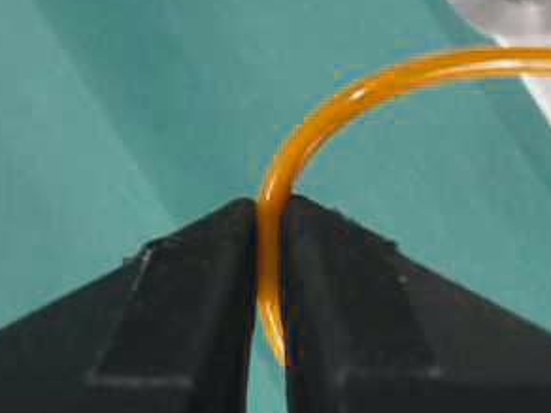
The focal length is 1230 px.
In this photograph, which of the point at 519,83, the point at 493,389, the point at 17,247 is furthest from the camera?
the point at 17,247

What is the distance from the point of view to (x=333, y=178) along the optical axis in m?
0.28

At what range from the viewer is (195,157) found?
28.8cm

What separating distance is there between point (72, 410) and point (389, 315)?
0.101ft

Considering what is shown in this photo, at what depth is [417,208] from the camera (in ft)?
0.91

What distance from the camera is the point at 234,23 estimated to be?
28.0 centimetres

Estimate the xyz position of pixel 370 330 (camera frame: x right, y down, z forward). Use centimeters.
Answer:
(0.7, 1.0, 9.5)

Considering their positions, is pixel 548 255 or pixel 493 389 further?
pixel 548 255

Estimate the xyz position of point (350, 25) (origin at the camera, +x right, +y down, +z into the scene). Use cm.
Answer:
(1.7, -4.1, 27.4)

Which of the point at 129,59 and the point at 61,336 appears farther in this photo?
the point at 129,59

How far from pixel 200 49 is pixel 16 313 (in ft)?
0.27

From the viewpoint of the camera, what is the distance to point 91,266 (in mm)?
299

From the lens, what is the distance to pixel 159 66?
28.6 cm

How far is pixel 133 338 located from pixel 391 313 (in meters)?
0.02

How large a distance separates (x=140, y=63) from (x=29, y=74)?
28mm

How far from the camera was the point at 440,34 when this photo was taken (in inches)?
10.63

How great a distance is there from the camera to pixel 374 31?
0.896ft
